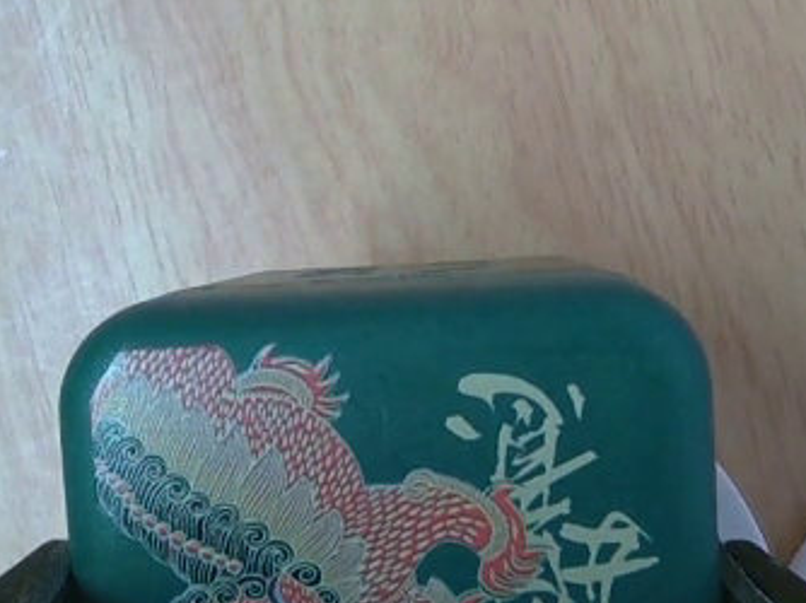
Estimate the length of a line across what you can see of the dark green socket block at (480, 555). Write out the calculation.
True span: about 5.4 cm
Edges: (75, 571), (716, 546)
Apparent span = sqrt((716 - 75)^2 + (571 - 546)^2) = 641 px
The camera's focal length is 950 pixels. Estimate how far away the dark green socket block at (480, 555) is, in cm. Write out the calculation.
Distance from the camera = focal length * true span / apparent span = 950 * 5.4 / 641 = 8.0 cm
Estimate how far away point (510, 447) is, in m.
0.08
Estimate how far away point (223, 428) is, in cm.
7.9
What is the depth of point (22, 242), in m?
0.17
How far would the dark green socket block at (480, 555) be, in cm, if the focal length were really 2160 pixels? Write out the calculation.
Distance from the camera = focal length * true span / apparent span = 2160 * 5.4 / 641 = 18.2 cm
